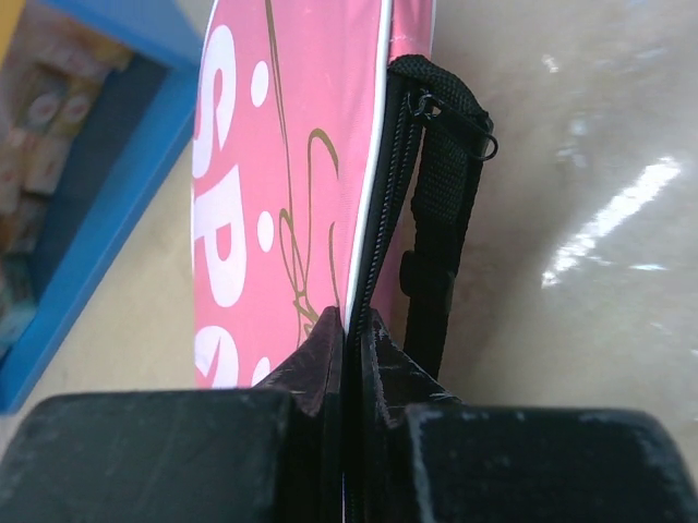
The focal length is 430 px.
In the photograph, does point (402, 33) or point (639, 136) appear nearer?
point (402, 33)

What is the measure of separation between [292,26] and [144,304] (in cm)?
30.4

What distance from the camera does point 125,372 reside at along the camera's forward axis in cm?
39.8

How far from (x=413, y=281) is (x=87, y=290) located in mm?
424

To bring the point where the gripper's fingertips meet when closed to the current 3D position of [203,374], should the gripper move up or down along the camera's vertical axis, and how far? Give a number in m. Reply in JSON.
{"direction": "down", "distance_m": 0.050}

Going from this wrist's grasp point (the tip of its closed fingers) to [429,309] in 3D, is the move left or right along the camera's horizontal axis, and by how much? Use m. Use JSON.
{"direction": "right", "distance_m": 0.024}

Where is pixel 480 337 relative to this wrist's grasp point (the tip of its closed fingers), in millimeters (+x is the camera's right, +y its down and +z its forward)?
(63, 17, 65)

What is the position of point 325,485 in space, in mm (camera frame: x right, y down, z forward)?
(-5, 32, 63)

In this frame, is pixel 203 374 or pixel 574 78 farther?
pixel 203 374

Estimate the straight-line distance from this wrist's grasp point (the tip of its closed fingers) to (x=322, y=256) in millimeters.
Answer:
27

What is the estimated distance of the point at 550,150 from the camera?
20.0 cm

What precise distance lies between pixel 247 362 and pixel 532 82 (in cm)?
20.1

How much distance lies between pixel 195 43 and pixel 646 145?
0.299 metres

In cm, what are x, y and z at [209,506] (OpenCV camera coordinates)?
(-1.0, 1.6, 2.9)

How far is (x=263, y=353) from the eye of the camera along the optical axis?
21.4 centimetres

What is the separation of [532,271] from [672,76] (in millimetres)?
97

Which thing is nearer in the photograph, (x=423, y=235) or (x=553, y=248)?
(x=423, y=235)

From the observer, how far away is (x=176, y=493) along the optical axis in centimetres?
2.9

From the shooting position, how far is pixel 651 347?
0.571 ft

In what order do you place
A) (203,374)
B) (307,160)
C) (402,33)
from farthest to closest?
(203,374) → (307,160) → (402,33)

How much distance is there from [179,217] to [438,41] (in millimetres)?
251

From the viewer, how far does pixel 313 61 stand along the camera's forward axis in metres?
0.160

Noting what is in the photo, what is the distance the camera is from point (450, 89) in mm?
111

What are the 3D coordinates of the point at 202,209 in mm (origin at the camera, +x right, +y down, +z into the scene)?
(-95, -36, 263)

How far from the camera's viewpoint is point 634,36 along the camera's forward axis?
18.3cm

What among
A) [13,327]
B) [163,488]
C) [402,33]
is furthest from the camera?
[13,327]

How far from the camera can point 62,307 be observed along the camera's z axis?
1.506 ft
